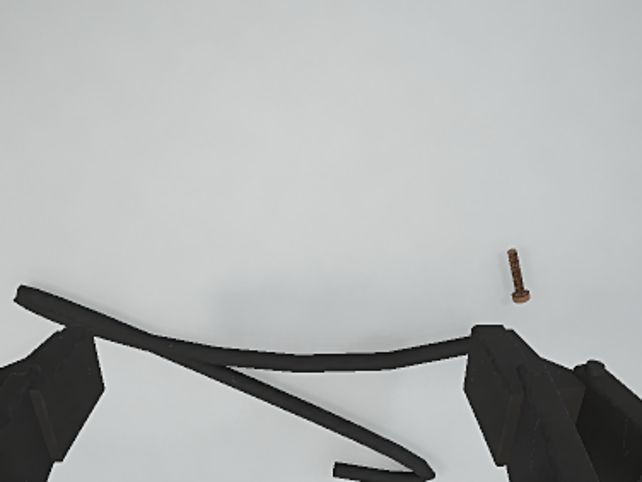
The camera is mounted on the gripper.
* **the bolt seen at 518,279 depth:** 0.152 meters.
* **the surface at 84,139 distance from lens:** 0.145 meters.
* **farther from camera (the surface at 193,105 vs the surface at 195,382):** The surface at 195,382.
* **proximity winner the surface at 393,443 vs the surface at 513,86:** The surface at 513,86.
